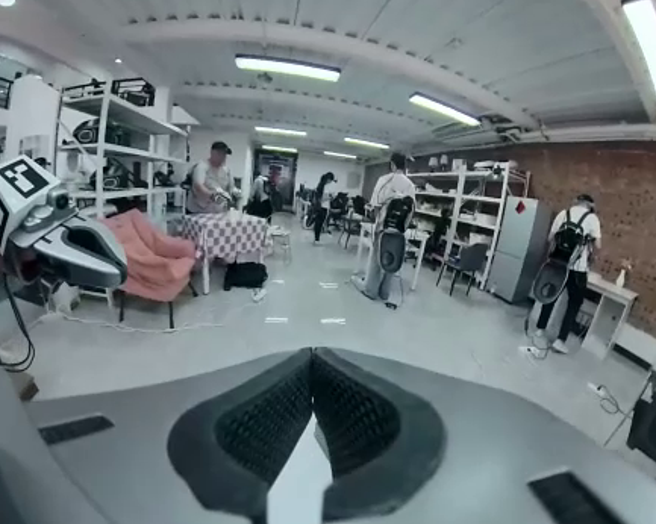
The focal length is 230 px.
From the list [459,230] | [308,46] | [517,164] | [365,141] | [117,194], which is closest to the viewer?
[117,194]

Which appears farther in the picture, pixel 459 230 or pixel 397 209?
pixel 459 230

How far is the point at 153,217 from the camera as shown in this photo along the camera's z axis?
3.118 metres

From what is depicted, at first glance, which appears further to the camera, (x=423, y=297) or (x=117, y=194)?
(x=423, y=297)

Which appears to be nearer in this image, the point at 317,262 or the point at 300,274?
the point at 300,274

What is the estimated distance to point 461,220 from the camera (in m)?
4.049

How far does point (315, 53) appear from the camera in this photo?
7.581 ft

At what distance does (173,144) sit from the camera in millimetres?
5335

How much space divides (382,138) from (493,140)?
110.75 inches

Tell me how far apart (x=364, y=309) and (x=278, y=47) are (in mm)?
3479

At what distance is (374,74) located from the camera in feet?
9.035

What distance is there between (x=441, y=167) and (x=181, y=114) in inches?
272.24

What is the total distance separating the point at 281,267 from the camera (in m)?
3.548

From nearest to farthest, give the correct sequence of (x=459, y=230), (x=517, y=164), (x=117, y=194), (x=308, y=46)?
1. (x=117, y=194)
2. (x=308, y=46)
3. (x=517, y=164)
4. (x=459, y=230)

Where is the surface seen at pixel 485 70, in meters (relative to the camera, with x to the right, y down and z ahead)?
(2.031, -2.323, 1.984)

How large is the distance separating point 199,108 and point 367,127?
13.871ft

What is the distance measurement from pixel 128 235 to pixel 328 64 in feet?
10.947

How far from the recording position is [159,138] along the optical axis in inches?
115.98

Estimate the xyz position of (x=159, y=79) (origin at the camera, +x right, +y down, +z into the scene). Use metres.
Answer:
(-2.789, -2.999, 2.531)

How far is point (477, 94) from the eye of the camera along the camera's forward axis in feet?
7.910

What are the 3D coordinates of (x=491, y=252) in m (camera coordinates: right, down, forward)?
(2.738, -0.117, 3.416)

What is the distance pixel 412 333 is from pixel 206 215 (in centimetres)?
266.2

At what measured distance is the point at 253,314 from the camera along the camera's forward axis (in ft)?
7.261
